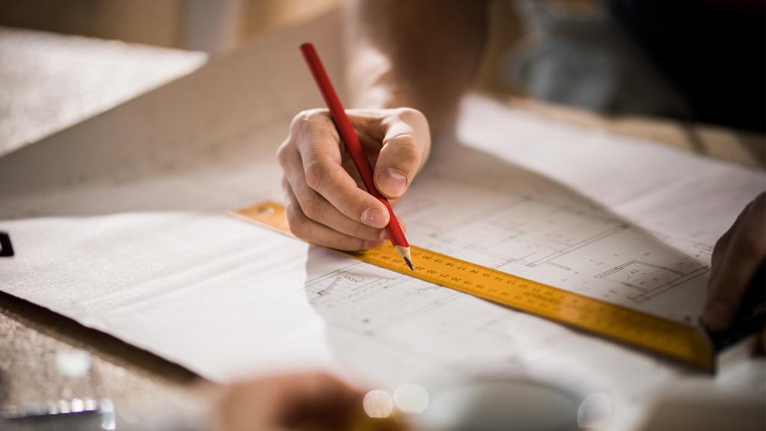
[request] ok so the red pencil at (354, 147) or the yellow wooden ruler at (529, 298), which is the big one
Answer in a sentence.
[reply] The yellow wooden ruler is the bigger object.
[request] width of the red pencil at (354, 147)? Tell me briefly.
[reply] 0.009 metres, roughly.
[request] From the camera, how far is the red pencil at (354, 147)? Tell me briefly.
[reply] Estimated at 0.716 metres.
